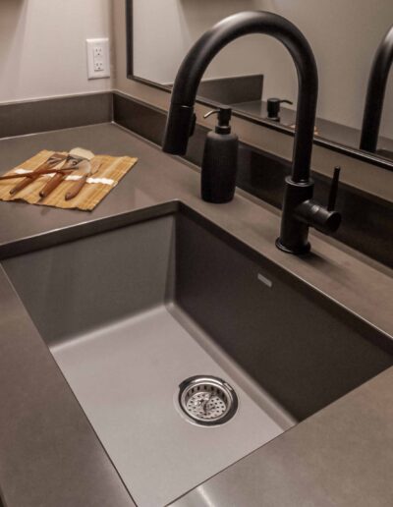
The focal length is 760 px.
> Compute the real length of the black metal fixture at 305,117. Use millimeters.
400 mm
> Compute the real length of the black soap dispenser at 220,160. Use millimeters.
191 mm
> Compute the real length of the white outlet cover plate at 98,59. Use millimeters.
106 mm
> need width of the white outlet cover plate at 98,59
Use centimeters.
5.7 cm
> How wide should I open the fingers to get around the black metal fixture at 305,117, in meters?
0.262 m
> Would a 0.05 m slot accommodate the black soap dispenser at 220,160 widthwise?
no
